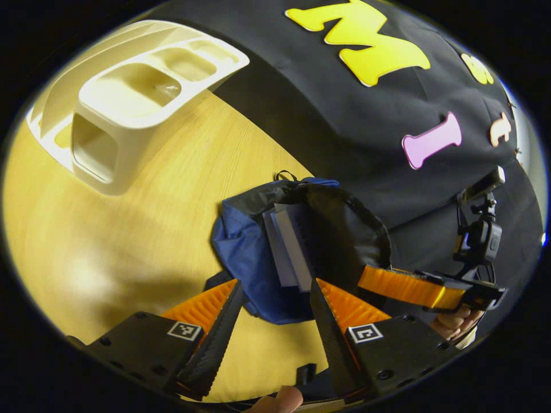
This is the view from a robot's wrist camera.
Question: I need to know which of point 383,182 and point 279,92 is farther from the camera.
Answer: point 383,182

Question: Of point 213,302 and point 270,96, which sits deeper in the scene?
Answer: point 270,96

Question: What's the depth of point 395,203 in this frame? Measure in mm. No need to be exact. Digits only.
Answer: 671

